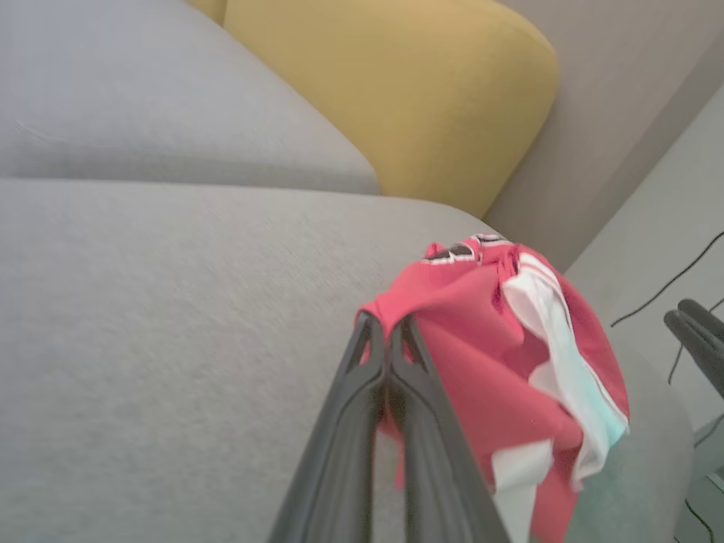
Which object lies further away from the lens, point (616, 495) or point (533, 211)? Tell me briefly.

Point (533, 211), it's more distant.

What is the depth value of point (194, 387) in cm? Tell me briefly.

Roughly 18.5 cm from the viewpoint.

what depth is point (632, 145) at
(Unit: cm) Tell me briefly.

It's about 69.4 cm away.

